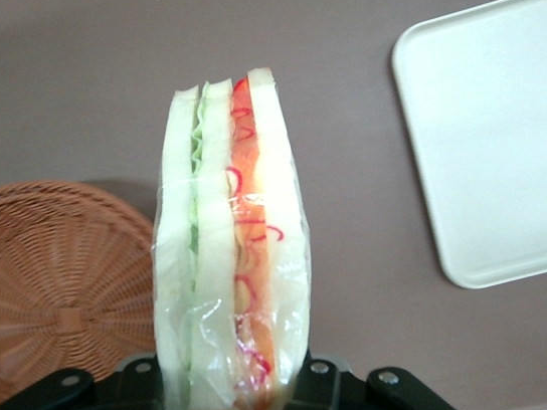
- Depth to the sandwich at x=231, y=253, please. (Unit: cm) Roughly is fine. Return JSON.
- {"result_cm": 12}
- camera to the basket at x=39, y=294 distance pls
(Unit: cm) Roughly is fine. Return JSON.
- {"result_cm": 40}
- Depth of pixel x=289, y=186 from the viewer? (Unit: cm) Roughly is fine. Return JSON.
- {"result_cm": 13}
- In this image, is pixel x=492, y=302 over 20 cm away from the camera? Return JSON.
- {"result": true}
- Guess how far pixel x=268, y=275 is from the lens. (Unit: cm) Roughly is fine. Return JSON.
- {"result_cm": 12}
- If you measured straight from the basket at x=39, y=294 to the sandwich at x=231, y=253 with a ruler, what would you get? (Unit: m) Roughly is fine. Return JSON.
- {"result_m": 0.37}
